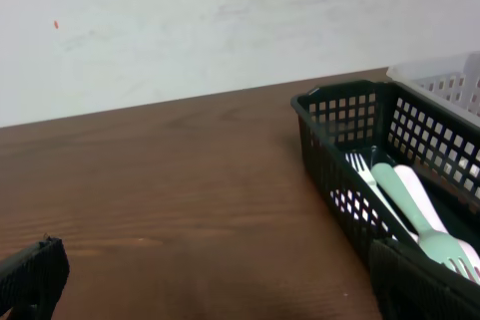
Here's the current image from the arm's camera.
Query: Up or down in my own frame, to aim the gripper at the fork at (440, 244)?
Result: It's down in the gripper's frame.
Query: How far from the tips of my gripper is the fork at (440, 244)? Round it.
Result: Close to 25 cm.
